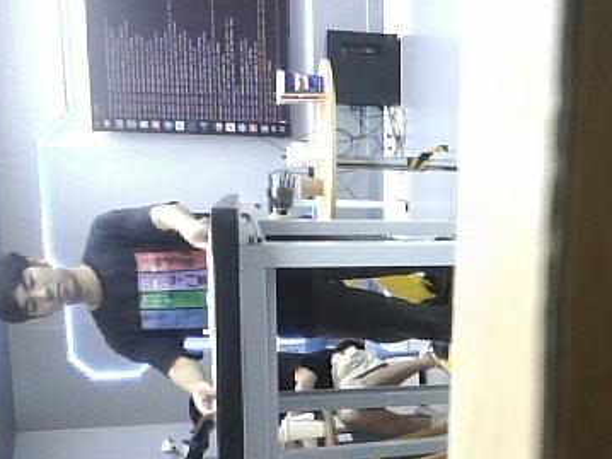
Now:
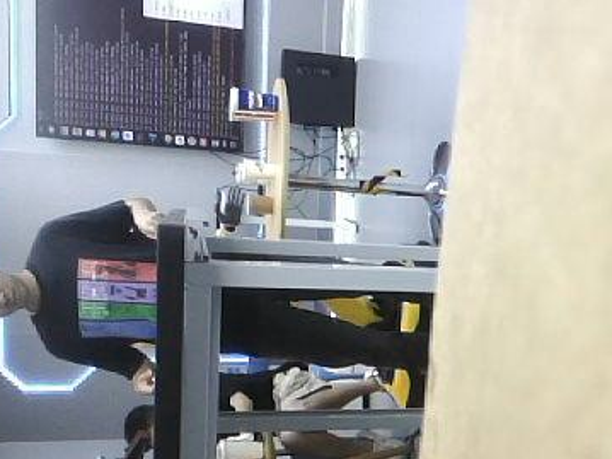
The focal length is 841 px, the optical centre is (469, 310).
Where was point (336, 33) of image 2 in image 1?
[378, 10]
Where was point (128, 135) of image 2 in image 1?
[180, 125]
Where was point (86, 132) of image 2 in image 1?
[139, 124]
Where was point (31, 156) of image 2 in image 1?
[88, 150]
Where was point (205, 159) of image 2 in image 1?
[256, 145]
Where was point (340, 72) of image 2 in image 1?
[383, 50]
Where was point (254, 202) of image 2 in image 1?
[305, 184]
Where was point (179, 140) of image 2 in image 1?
[230, 127]
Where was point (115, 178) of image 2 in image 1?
[169, 168]
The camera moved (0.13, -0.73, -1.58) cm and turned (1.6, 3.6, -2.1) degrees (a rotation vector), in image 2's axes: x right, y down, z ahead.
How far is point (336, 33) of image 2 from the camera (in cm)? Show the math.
In image 1: (378, 10)
Lens distortion: small
With the camera's turn undone = (378, 10) rotated by (-1.6, -3.6, 2.1) degrees = (336, 30)
Disparity in y = 30 − 33 = -3 px, too small to triangulate
Depth ≈ 563.2 cm
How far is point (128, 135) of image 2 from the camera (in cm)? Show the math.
In image 1: (180, 125)
Lens distortion: small
With the camera's turn undone = (180, 125) rotated by (-1.6, -3.6, 2.1) degrees = (128, 134)
Disparity in y = 134 − 135 = -1 px, too small to triangulate
Depth ≈ 526.7 cm
